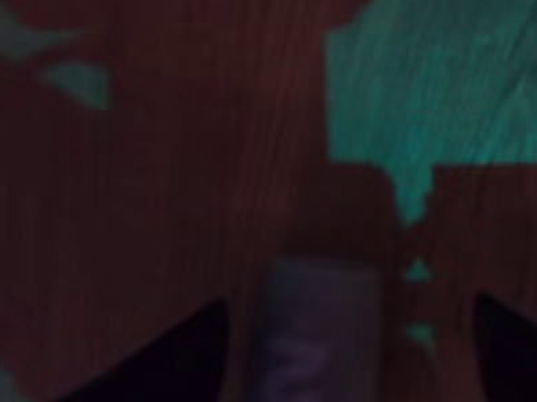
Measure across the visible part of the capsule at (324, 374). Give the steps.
Physical size ≈ 3.0 cm
Opposite edges: (245, 374), (379, 374)
Size in the image = 379 − 245 = 134 px
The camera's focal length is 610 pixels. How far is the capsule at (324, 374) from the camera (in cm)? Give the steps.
Distance = focal length × physical size ÷ size in the image = 610 × 3.0 ÷ 134 = 13.7 cm
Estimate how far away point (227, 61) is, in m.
0.142
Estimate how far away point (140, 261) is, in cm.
15.1
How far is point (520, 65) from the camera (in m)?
0.137
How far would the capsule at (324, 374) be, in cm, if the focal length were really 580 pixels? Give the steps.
Distance = focal length × physical size ÷ size in the image = 580 × 3.0 ÷ 134 = 13.0 cm
